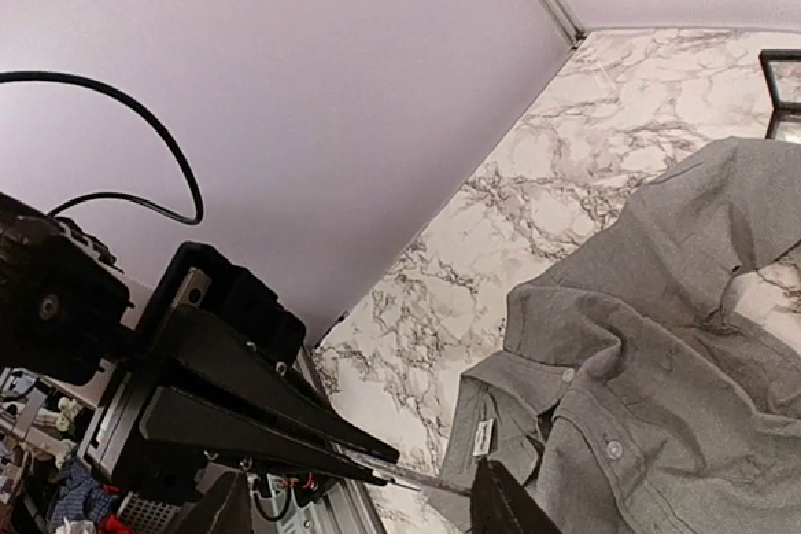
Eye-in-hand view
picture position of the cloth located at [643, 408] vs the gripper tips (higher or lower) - higher
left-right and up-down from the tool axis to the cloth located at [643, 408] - 21.1 cm right / 13.8 cm down
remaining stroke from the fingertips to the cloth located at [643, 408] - 14.6 cm
